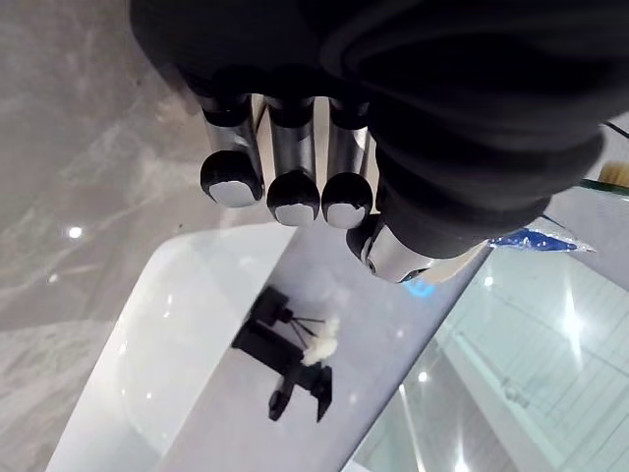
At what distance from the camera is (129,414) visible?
425 mm

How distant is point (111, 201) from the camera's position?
18.0 cm

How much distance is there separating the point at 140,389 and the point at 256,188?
1.480 feet

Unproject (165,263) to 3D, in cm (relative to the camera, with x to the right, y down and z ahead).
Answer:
(-20.4, 2.2, 38.2)

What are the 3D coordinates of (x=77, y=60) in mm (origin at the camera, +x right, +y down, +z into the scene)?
(-125, -93, 148)

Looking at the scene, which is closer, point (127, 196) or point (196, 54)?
point (196, 54)

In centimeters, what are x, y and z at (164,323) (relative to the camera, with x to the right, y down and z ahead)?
(-21.7, 10.5, 40.5)

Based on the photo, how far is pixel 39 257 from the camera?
0.541 feet

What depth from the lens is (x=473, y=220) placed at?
6.4cm

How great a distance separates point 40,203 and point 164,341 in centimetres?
32.2

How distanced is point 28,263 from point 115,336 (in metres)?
0.264

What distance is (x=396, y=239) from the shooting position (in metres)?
0.088

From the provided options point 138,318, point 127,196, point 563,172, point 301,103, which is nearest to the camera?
point 563,172

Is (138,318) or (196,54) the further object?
(138,318)

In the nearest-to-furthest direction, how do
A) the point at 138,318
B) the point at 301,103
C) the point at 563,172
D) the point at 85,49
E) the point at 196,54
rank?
the point at 563,172, the point at 196,54, the point at 301,103, the point at 85,49, the point at 138,318

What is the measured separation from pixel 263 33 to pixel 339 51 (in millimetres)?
20

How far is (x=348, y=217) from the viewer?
0.112 meters

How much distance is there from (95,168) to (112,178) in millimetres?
15

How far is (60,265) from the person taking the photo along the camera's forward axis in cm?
19.9

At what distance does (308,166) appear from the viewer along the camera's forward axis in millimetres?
132

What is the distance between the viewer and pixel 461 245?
0.252 feet

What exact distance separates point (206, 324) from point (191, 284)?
63 millimetres

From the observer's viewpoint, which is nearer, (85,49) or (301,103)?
(301,103)
